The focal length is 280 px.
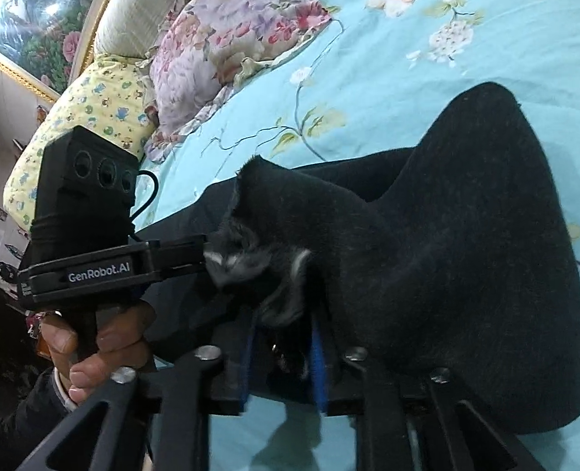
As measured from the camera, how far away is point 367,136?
180 mm

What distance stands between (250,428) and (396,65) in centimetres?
28.8

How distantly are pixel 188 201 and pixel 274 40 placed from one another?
0.911 feet

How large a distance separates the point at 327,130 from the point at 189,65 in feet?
1.257

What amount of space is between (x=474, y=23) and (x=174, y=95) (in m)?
0.519

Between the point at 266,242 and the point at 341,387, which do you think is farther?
the point at 266,242

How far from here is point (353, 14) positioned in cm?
27.6

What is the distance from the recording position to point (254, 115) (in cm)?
32.5

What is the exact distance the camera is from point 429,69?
16.5 centimetres

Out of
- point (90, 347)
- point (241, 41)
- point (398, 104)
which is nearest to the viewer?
point (90, 347)

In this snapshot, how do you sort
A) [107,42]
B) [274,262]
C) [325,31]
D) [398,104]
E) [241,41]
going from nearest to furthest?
[274,262], [398,104], [325,31], [241,41], [107,42]

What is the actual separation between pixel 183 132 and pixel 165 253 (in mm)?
456

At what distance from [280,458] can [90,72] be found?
0.914 metres

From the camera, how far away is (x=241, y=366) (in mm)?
76

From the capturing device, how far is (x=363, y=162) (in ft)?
0.530

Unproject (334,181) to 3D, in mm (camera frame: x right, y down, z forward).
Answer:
(28, -34, 170)

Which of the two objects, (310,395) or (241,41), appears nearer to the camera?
(310,395)

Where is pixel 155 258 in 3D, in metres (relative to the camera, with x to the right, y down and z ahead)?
(-0.059, 0.011, 0.113)

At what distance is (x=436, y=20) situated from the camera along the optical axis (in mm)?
179

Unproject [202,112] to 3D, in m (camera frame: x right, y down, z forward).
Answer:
(-0.160, -0.225, 0.464)

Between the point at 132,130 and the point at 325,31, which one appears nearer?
the point at 325,31

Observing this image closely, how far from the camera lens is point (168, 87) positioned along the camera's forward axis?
0.480 m

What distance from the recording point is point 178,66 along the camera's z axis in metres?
0.449
